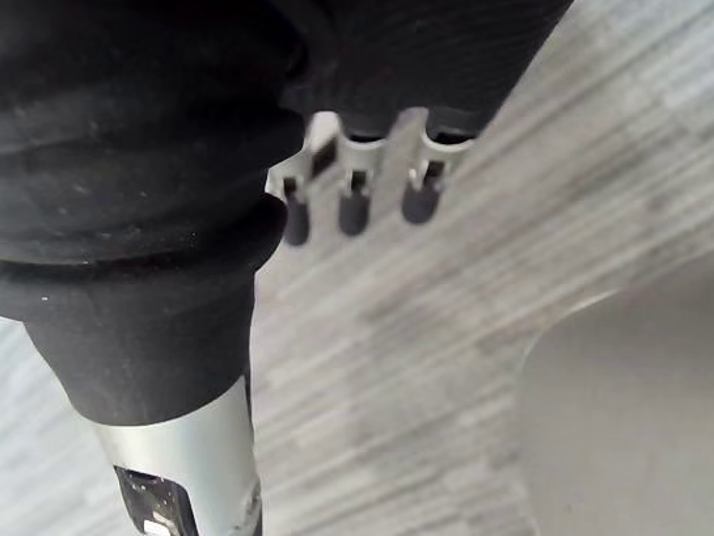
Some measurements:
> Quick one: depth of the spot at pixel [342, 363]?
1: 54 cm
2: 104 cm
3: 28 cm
1: 54 cm
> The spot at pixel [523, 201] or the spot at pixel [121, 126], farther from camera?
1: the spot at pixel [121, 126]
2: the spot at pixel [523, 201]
2: the spot at pixel [523, 201]
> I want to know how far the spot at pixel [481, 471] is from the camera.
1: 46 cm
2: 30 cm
1: 46 cm
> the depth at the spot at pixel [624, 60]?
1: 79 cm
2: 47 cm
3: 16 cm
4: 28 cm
2: 47 cm
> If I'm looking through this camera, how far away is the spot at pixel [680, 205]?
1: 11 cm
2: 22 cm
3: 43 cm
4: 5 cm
3: 43 cm
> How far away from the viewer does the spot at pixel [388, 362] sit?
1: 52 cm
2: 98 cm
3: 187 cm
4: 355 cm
1: 52 cm
